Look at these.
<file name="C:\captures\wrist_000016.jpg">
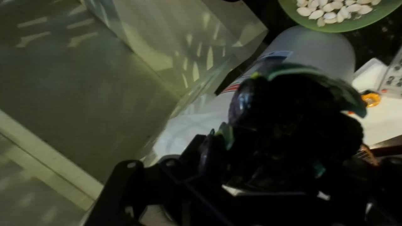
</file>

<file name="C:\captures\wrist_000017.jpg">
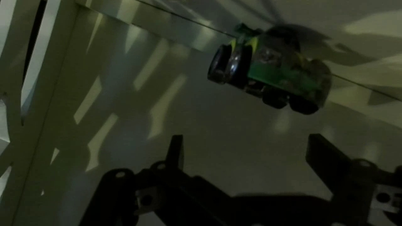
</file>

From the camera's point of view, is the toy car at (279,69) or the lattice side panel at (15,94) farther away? the lattice side panel
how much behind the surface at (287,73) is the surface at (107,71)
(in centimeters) ~11 centimeters
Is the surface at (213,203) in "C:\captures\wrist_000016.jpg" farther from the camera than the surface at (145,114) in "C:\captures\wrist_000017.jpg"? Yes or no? no
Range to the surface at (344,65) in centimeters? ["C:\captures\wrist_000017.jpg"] ~18 centimeters
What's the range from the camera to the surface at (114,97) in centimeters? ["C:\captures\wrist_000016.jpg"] ~53 centimeters
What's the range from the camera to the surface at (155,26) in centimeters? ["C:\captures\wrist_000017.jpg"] ~22 centimeters
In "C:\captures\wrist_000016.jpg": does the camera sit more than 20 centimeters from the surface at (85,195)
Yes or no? yes
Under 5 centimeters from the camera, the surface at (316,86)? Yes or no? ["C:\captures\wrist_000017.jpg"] no
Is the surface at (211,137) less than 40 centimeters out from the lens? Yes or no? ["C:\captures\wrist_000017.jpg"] yes
